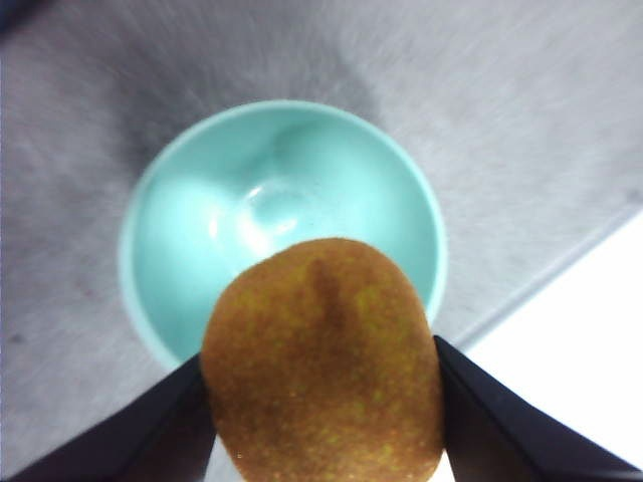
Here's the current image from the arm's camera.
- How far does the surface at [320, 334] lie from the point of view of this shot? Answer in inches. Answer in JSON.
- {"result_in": 3.6}
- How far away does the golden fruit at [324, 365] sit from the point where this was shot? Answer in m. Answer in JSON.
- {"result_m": 0.090}
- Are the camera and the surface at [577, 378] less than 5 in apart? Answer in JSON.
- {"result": false}
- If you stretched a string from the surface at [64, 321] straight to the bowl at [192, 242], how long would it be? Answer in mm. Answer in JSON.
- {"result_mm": 82}
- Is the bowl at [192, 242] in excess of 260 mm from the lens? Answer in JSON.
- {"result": false}
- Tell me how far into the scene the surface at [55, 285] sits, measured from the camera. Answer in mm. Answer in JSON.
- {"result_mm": 222}
